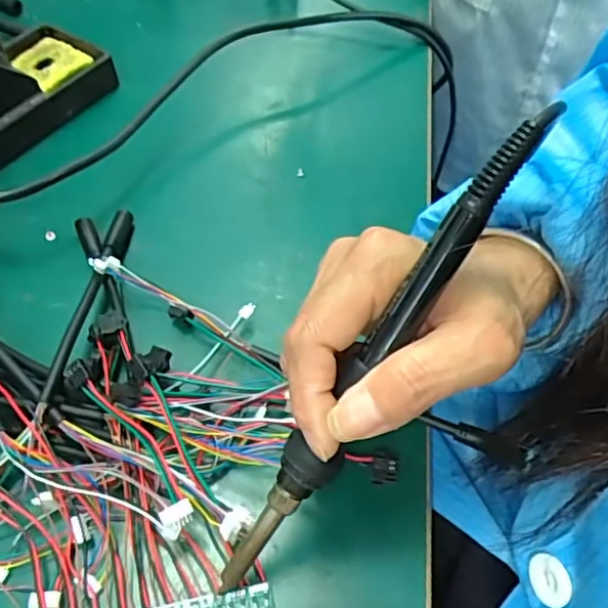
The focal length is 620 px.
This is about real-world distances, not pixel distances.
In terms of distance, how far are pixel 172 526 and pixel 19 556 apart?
0.224 ft

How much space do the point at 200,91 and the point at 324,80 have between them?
0.109 m

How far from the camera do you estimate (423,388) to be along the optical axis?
200mm

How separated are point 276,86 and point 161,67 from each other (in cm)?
10.1

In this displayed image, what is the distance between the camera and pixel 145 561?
0.852 ft

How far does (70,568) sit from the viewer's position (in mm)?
255

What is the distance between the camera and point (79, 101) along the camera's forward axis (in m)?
0.438

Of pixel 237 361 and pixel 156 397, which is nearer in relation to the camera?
pixel 156 397

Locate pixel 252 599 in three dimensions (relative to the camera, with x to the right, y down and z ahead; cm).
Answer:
(-2.1, 12.1, 25.1)

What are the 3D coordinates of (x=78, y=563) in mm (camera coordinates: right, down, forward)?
(-95, 109, 257)

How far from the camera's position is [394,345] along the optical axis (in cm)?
21.2

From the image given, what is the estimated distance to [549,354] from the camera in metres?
0.285

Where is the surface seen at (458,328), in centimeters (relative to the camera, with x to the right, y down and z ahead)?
(5.2, 0.8, 20.9)

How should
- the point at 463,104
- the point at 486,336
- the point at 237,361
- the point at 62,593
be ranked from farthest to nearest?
1. the point at 463,104
2. the point at 237,361
3. the point at 62,593
4. the point at 486,336

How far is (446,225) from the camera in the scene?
0.666 ft

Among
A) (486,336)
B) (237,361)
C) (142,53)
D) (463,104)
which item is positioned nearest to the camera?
(486,336)

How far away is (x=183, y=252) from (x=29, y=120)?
0.490ft

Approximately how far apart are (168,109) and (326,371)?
0.894 ft

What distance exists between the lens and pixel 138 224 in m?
0.380

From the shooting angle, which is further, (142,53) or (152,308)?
(142,53)

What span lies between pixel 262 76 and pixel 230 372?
0.249 m

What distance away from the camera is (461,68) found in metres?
0.577
